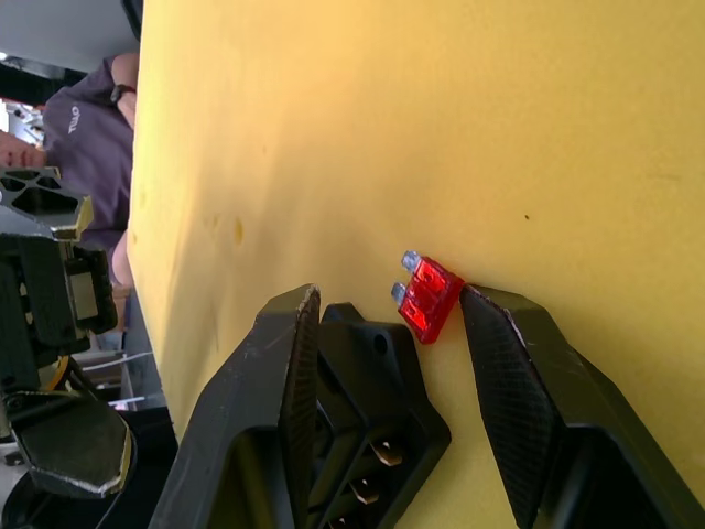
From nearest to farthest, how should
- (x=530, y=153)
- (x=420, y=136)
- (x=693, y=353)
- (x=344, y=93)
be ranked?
(x=693, y=353) < (x=530, y=153) < (x=420, y=136) < (x=344, y=93)

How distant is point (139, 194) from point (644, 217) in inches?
17.97

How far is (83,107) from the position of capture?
116.1 cm

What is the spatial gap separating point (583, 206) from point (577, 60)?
1.03 inches

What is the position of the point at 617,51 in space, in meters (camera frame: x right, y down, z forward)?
(0.044, -0.035, 0.070)

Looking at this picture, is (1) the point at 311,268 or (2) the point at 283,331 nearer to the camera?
(2) the point at 283,331

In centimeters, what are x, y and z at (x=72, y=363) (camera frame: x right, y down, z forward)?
(-11.0, 3.9, 16.6)

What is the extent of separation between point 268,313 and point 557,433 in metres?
0.052

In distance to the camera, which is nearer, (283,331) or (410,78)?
(283,331)

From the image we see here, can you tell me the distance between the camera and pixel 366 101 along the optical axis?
0.414 ft

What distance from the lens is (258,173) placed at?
7.46 inches

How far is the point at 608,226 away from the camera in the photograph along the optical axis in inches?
2.83

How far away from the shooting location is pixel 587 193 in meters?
0.075

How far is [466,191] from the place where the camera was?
3.79 inches

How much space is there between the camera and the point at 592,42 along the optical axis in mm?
73

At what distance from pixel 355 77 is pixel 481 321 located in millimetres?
86

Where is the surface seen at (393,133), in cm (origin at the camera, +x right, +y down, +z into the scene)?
(1.1, -3.5, 11.6)

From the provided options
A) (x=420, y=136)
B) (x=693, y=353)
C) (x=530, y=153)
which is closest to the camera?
(x=693, y=353)

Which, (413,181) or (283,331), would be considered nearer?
(283,331)

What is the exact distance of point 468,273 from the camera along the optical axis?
0.097m

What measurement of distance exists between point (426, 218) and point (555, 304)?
3.7 centimetres

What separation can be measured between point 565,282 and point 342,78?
9.5 centimetres

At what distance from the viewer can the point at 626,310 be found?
70mm
